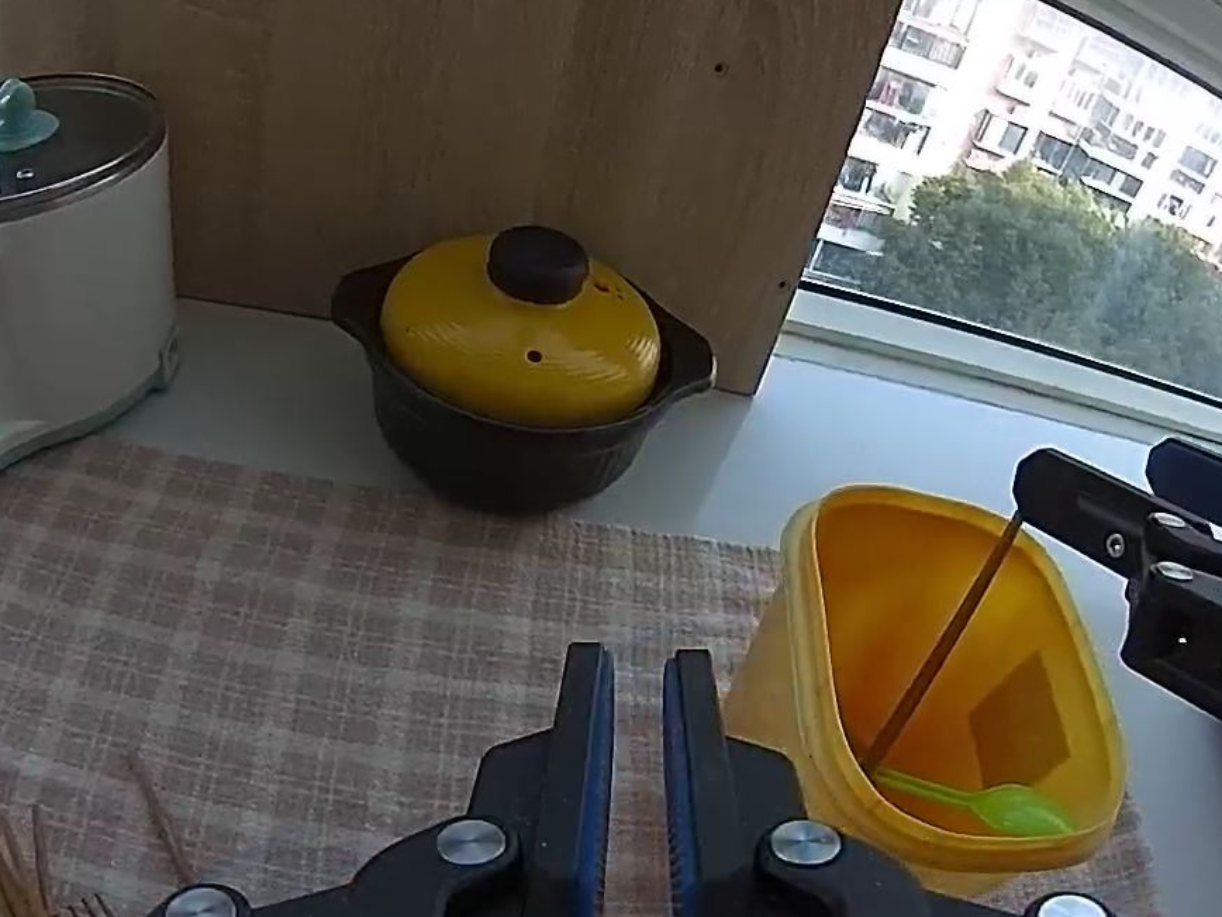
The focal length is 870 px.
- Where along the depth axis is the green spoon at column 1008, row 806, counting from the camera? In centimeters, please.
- Around 25.2 cm.
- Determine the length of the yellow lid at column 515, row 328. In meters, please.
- around 0.141 m
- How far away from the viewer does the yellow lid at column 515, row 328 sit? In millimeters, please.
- Close to 402 mm.
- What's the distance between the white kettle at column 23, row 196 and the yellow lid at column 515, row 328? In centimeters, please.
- ~24.1 cm
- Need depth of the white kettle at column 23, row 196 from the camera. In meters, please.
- The white kettle at column 23, row 196 sits about 0.298 m away.
